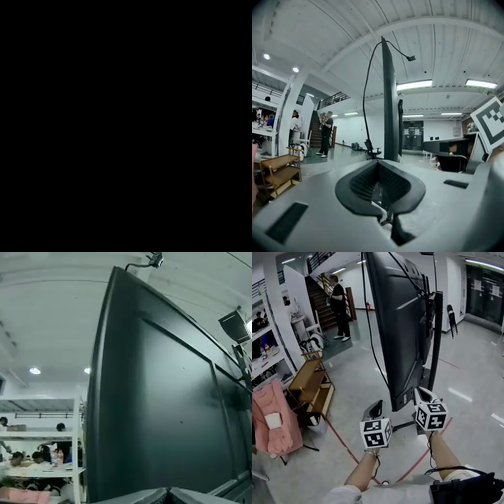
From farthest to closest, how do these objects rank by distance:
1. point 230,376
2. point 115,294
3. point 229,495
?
point 230,376 → point 115,294 → point 229,495

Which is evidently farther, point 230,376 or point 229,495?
point 230,376

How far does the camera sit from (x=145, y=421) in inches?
7.43

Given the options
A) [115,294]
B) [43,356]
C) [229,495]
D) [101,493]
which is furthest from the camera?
[43,356]

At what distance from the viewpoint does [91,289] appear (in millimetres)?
1667

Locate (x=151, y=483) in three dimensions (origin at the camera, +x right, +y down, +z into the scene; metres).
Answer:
(0.025, 0.129, 0.147)

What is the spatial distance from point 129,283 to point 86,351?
2422 mm

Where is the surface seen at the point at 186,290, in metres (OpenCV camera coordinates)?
(0.626, -1.056, 1.557)

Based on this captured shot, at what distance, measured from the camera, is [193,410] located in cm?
24.1

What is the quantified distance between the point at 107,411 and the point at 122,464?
66 mm

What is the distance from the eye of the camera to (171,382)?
247mm

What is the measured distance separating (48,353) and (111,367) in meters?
2.848

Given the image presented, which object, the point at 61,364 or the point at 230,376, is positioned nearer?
the point at 230,376

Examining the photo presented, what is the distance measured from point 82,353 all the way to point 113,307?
2554 millimetres

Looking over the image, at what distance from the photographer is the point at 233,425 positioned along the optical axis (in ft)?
0.946

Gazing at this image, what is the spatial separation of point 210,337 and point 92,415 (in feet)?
1.591

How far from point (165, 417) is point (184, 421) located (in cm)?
4.2

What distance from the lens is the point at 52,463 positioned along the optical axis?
1528 millimetres

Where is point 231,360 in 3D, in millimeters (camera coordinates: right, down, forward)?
(435, -96, 527)

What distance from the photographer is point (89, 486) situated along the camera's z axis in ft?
0.442

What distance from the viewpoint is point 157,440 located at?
181mm

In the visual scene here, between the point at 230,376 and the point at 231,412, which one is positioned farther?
the point at 230,376

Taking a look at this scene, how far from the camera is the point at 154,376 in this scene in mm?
234
